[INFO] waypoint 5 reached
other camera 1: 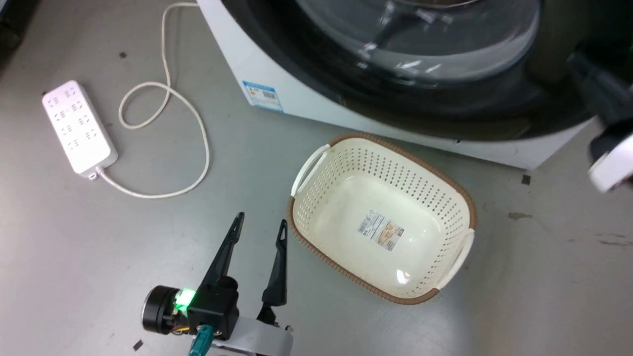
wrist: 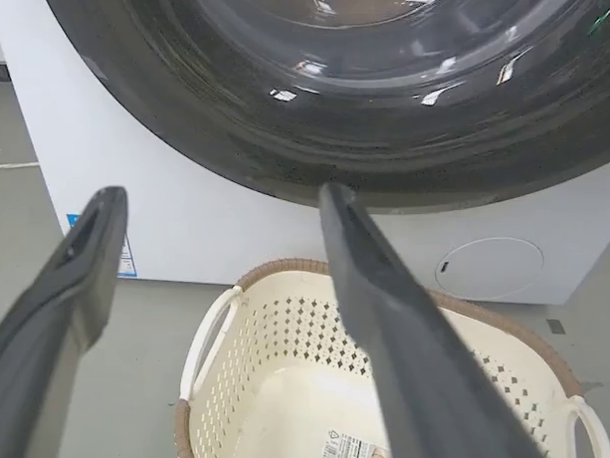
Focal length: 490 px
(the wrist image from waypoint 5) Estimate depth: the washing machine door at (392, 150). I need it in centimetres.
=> about 41.6 centimeters
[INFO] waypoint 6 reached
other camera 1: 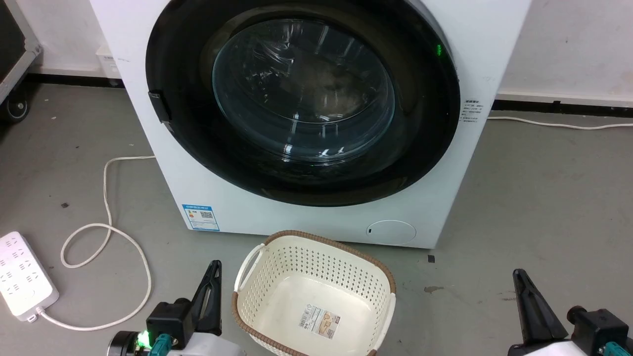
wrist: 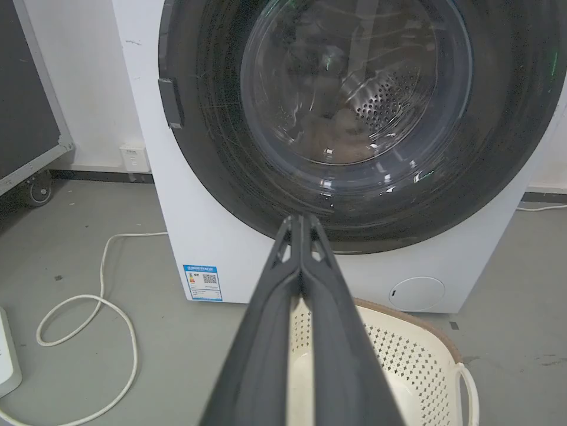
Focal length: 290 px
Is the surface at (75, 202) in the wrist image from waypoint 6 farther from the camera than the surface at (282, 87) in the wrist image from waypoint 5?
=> yes
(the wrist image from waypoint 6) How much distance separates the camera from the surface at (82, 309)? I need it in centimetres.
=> about 69.1 centimeters
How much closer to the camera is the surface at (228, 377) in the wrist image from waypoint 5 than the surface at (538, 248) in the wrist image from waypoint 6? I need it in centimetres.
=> 33.2 centimeters
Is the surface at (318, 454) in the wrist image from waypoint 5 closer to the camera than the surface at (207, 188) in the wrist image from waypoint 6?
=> no
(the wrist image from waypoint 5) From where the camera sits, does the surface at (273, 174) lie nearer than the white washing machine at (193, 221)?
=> yes
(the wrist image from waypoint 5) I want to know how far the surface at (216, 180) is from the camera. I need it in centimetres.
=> about 49.5 centimeters
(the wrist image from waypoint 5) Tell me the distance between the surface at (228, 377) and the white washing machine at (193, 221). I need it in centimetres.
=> about 16.7 centimeters
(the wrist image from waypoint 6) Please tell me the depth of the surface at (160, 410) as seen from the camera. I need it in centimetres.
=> about 51.5 centimeters
